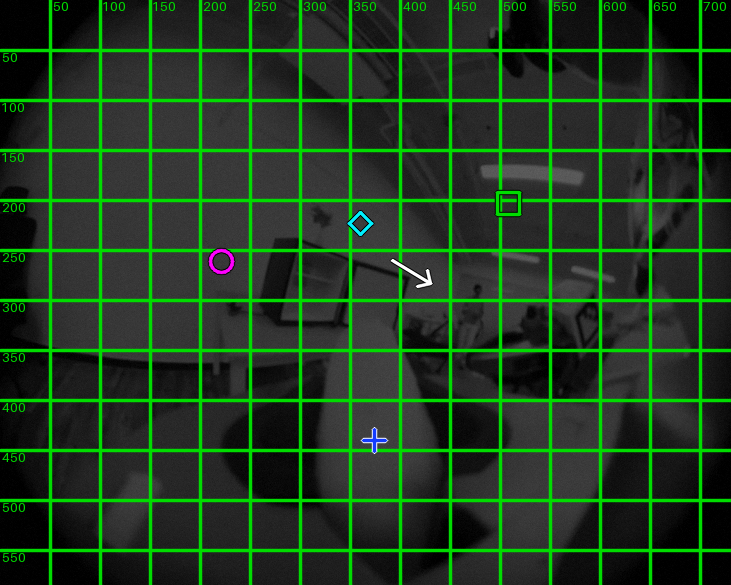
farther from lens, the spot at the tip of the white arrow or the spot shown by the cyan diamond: The spot at the tip of the white arrow
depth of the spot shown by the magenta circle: 110 centimeters
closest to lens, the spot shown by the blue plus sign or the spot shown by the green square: The spot shown by the blue plus sign
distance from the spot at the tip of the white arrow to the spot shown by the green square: 247 centimeters
